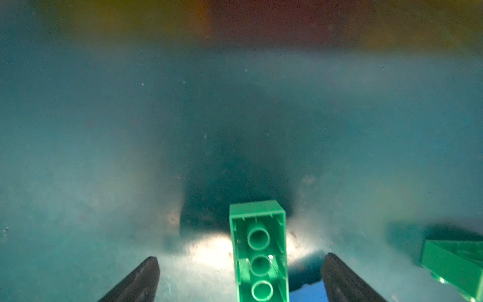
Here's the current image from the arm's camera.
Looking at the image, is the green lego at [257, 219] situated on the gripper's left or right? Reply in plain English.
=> In this image, the green lego at [257, 219] sits on the gripper's right.
